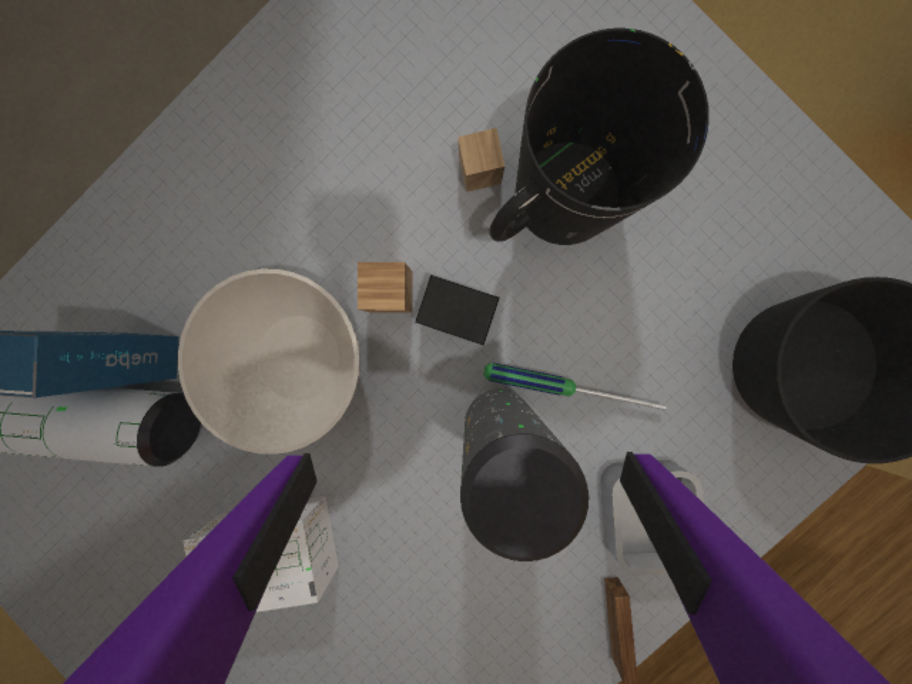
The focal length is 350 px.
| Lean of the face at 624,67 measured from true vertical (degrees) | 4 deg |
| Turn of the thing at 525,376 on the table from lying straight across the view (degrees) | 11 deg |
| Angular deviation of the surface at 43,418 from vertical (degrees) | 72 deg |
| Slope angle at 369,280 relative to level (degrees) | 0 deg |
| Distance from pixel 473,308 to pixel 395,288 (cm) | 6 cm |
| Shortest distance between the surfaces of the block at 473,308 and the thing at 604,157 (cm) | 3 cm |
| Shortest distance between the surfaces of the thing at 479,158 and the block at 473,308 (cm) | 7 cm |
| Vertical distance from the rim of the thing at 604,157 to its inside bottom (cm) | 9 cm |
